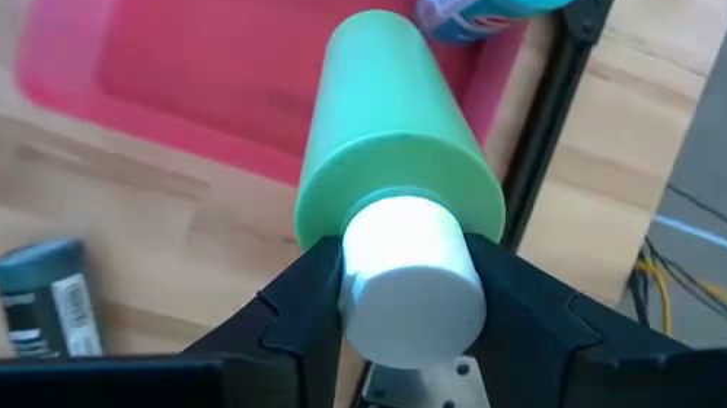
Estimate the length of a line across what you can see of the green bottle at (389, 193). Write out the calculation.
Real size ≈ 4.4 cm
Endpoints: (297, 239), (479, 149)
Size in the image = √((479 - 297)² + (239 - 149)²) = 203 px
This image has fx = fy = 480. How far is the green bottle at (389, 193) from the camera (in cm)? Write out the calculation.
Depth = focal length · real size / size in the image = 480 · 4.4 / 203 = 10.4 cm
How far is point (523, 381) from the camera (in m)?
0.071
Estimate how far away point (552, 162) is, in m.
0.356
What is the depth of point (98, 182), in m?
0.314
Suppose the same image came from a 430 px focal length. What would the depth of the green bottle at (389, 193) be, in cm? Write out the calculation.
Depth = focal length · real size / size in the image = 430 · 4.4 / 203 = 9.3 cm
